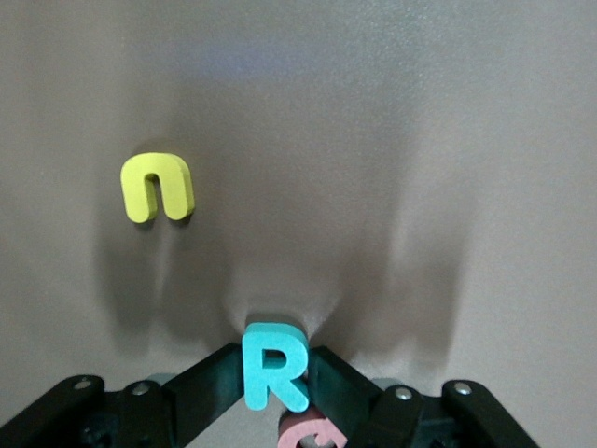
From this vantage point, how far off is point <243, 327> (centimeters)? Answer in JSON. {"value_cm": 14}
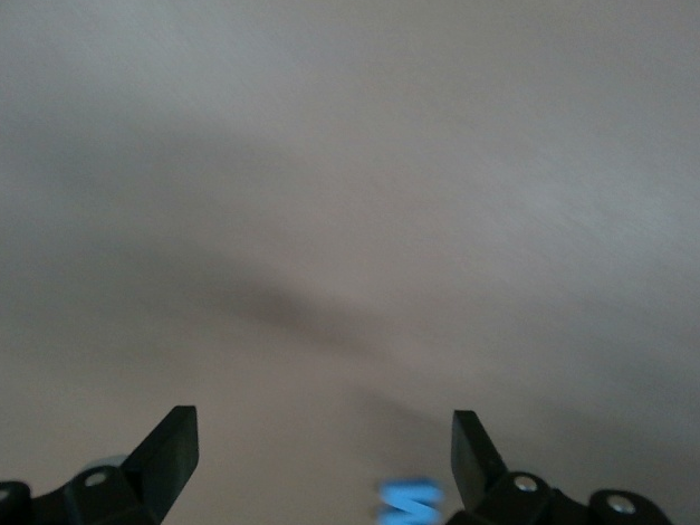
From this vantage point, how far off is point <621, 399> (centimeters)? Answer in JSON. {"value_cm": 24}
